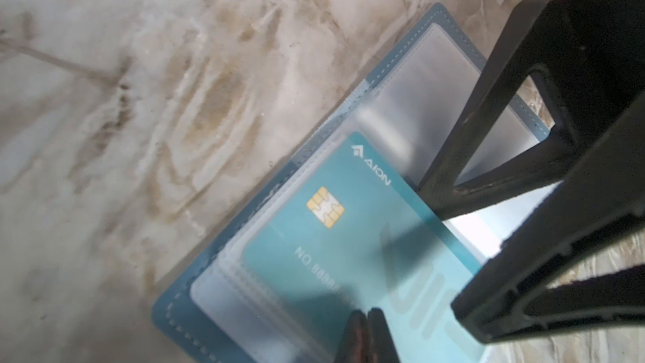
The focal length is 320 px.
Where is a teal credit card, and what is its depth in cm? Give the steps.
Pixel: (354, 246)
Opposite edges: (327, 345), (449, 230)
Size in the image = √((449 - 327)² + (345 - 230)²) = 168 px
True size ≈ 5.6 cm
Distance from the camera = focal length · true size / size in the image = 320 · 5.6 / 168 = 10.7 cm
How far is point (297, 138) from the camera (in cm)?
11.8
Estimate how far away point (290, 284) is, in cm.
9.7
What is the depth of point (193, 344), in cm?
8.9
